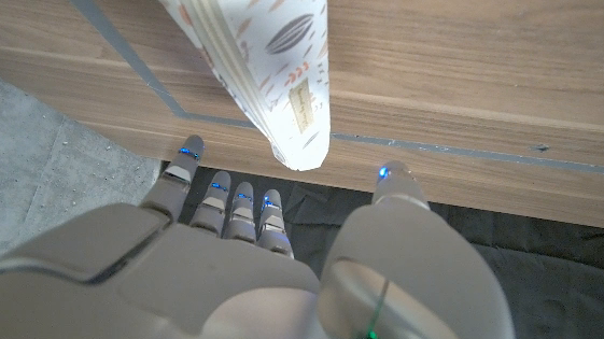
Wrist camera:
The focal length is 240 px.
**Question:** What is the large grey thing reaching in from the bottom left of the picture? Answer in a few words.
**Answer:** A robotic hand

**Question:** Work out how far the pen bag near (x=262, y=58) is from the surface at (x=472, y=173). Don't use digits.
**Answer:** Fifteen inches.

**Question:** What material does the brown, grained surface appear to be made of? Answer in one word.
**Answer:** Wood

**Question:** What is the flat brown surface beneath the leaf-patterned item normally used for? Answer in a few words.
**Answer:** Putting things on

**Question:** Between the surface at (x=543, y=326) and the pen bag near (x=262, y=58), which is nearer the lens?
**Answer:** The pen bag near (x=262, y=58).

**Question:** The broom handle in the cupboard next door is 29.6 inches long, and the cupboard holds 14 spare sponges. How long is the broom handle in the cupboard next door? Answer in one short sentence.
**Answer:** The broom handle is 29.6 inches long.

